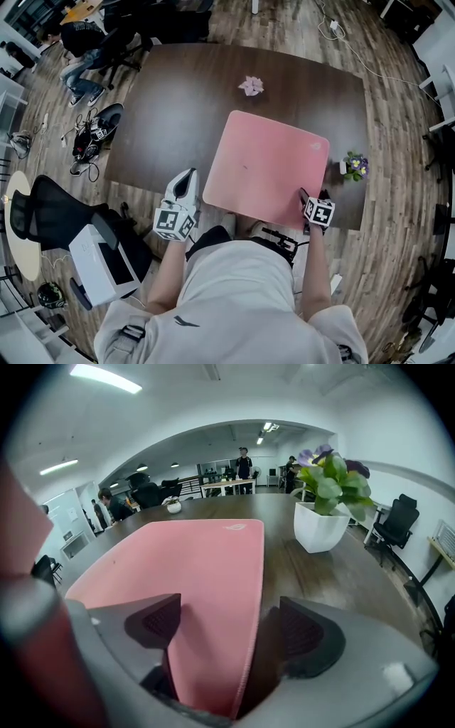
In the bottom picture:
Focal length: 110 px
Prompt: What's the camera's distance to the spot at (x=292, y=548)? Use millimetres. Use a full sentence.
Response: From the viewpoint of this photo, the spot at (x=292, y=548) is 169 mm away.

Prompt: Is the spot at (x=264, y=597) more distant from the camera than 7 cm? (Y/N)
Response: Y.

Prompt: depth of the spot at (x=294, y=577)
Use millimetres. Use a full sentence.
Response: The distance from the camera to the spot at (x=294, y=577) is 122 mm.

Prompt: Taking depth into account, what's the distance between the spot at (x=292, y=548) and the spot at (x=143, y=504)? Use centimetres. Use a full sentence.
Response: A straight line from the spot at (x=292, y=548) to the spot at (x=143, y=504) would be 152.4 cm long.

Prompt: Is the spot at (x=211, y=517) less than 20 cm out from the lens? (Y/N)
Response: N.

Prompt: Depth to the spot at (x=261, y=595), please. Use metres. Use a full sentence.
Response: The camera is separated from the spot at (x=261, y=595) by 0.109 m.

